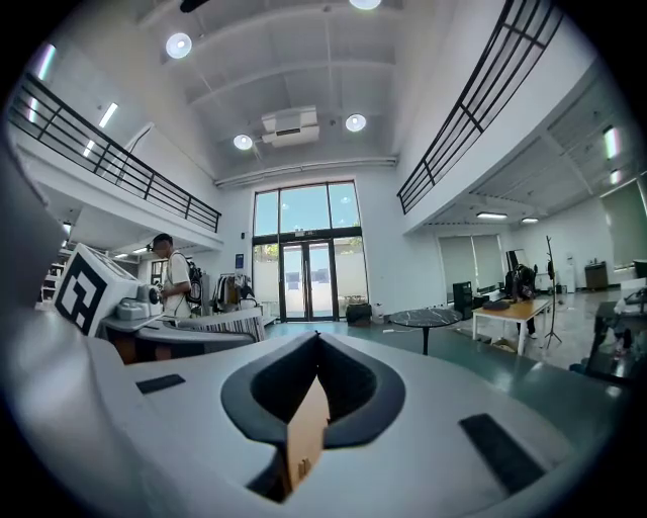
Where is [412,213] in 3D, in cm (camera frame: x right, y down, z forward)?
(217.4, -109.2, 320.0)

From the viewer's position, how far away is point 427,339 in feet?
4.225

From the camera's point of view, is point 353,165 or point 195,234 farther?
point 353,165

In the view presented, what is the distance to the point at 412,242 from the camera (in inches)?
149.72

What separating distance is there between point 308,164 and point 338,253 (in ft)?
8.859

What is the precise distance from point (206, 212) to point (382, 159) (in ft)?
17.656

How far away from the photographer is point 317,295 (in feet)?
13.391

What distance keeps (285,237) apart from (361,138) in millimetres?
3862

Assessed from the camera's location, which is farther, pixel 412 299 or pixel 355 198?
pixel 355 198

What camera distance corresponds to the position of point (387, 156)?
388.0 cm

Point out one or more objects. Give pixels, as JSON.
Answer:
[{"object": "single tan card", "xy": [306, 430]}]

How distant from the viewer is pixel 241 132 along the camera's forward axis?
326.0cm

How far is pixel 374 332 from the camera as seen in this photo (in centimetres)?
284.9

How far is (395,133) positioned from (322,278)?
444.4cm

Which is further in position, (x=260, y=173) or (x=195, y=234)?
(x=260, y=173)

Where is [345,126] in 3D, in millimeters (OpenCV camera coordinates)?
(697, -3793, 3504)

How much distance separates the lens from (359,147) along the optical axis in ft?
13.281

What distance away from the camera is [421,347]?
1.931 m
